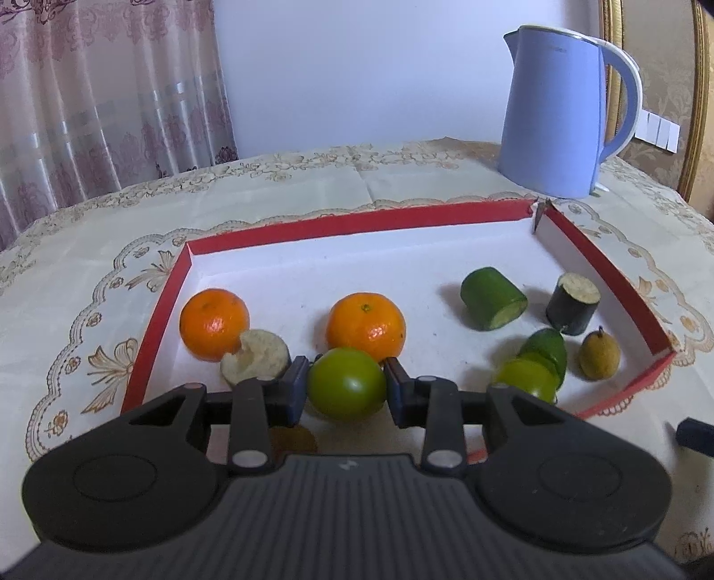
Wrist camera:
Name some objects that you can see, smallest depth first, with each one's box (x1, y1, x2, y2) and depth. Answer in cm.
brown round fruit: [270, 425, 318, 463], 12.6 cm
pale bitten fruit piece: [220, 329, 291, 386], 15.1 cm
green cucumber piece: [518, 328, 568, 388], 15.2 cm
green cucumber piece: [460, 267, 528, 331], 18.3 cm
white red-rimmed box: [122, 200, 675, 456], 24.8 cm
blue electric kettle: [498, 25, 643, 198], 33.8 cm

